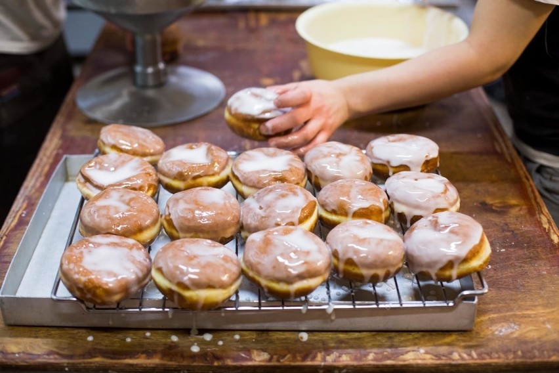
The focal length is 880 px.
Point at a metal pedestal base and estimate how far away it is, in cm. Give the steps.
Pixel: (152, 100)
Edge pixels: (76, 102), (224, 92)
Span in pixels = sqrt((224 - 76)**2 + (102 - 92)**2) = 148 px
Real span ~ 21.8 cm
Distance = focal length * real span / span in pixels = 880 * 21.8 / 148 = 129.6 cm
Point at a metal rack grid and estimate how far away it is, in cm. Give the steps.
Pixel: (319, 299)
Edge pixels: (57, 279), (483, 292)
Span in pixels = sqrt((483 - 57)**2 + (292 - 279)**2) = 426 px
Real span ~ 43.0 cm
Distance = focal length * real span / span in pixels = 880 * 43.0 / 426 = 88.8 cm
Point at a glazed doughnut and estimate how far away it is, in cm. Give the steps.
Pixel: (105, 268)
Edge pixels: (59, 272), (151, 265)
Span in pixels = sqrt((151 - 59)**2 + (272 - 265)**2) = 92 px
Real span ~ 8.8 cm
Distance = focal length * real span / span in pixels = 880 * 8.8 / 92 = 84.2 cm
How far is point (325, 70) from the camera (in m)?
1.244
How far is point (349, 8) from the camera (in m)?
1.365
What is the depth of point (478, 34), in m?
1.088
